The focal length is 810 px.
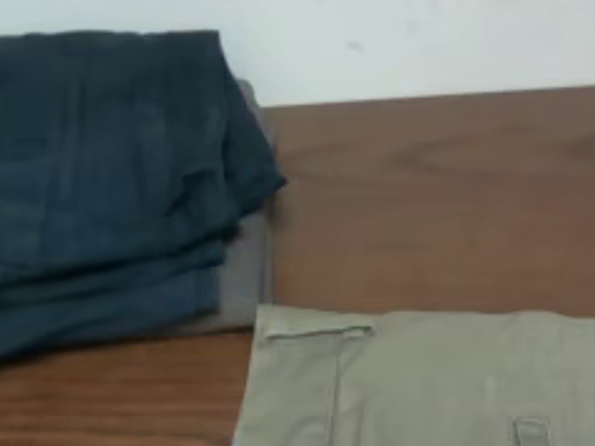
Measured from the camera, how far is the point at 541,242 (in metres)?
0.44

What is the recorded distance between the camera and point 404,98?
1.985ft

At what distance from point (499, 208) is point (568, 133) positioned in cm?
11.0

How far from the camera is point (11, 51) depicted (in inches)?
20.69

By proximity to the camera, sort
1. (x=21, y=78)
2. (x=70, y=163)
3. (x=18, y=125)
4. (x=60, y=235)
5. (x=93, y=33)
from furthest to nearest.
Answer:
(x=93, y=33) → (x=21, y=78) → (x=18, y=125) → (x=70, y=163) → (x=60, y=235)

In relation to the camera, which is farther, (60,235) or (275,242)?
(275,242)

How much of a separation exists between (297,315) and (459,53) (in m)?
0.28

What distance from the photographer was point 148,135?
460 mm

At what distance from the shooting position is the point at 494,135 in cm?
54.7

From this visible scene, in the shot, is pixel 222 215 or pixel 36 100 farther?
pixel 36 100

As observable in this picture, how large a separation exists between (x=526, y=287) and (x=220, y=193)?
163 millimetres

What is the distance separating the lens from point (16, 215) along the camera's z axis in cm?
39.5

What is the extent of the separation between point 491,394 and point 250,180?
6.92 inches

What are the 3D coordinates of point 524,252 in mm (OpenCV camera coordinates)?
(120, 16, 429)

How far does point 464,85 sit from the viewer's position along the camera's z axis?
599 mm

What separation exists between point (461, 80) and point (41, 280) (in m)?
0.35

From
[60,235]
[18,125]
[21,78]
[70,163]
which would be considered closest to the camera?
[60,235]

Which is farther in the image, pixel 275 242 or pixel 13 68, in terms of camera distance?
pixel 13 68

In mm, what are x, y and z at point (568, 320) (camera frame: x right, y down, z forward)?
(127, 46, 380)

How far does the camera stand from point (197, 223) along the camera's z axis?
0.41 meters

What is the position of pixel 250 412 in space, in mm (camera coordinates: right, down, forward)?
(-20, 80, 342)

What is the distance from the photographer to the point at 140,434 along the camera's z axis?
0.34m

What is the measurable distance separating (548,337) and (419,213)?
4.88 inches
